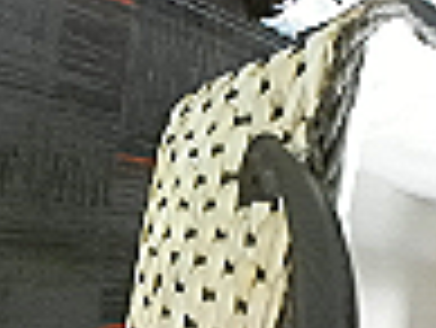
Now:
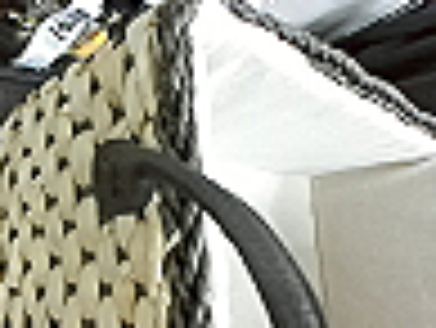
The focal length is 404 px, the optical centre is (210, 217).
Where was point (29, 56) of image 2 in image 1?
[284, 18]
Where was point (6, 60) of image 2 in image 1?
[256, 17]
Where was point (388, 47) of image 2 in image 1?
out of view
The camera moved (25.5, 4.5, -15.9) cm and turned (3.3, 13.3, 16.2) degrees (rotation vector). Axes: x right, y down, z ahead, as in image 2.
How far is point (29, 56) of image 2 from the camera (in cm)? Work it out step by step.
In image 1: (284, 18)
Lens distortion: small
Corrected for the turn = (284, 18) rotated by (-3.3, -13.3, -16.2) degrees = (136, 47)
Shift in x = 136 − 29 = 107 px
Pixels from centre = 136 − 210 = -74 px
Depth = (focal length × move right − pixels from centre × move ahead) / shift = (404 × 25.5 − (-74) × (-15.9)) / 107 = (10302 − 1176.6) / 107 = 9125.4 / 107 = 85.3 cm
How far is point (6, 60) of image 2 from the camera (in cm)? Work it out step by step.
In image 1: (256, 17)
Lens distortion: small
Corrected for the turn = (256, 17) rotated by (-3.3, -13.3, -16.2) degrees = (109, 50)
Shift in x = 109 − 6 = 103 px
Pixels from centre = 109 − 210 = -101 px
Depth = (focal length × move right − pixels from centre × move ahead) / shift = (404 × 25.5 − (-101) × (-15.9)) / 103 = (10302 − 1605.9) / 103 = 8696.1 / 103 = 84.4 cm
